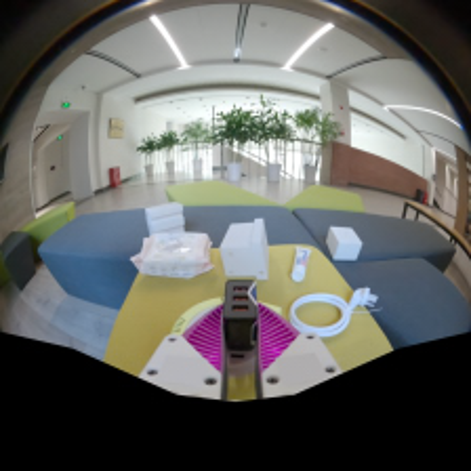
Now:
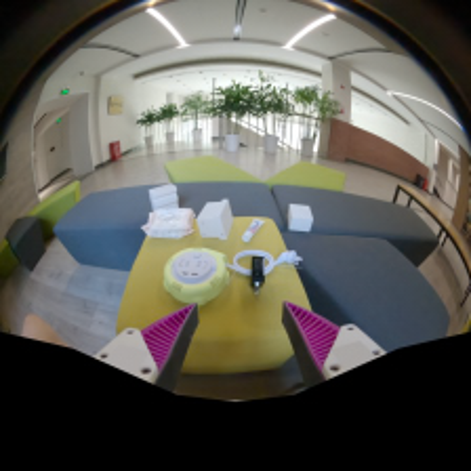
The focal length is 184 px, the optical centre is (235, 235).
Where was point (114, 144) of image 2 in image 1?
[114, 169]
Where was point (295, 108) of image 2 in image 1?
[297, 133]
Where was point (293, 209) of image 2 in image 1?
[337, 233]
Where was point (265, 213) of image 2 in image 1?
[302, 240]
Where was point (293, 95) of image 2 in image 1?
[294, 119]
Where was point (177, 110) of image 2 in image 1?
[178, 138]
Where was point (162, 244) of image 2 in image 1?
[164, 288]
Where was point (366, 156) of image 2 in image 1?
[368, 178]
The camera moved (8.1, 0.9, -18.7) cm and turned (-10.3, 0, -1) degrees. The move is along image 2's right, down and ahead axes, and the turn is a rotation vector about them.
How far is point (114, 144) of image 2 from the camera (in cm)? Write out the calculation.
In image 1: (114, 169)
Lens distortion: too large to triangulate
Depth by eye ~ 367.7 cm
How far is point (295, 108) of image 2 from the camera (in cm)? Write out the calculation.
In image 1: (297, 133)
Lens distortion: too large to triangulate
Depth by eye ~ 337.5 cm
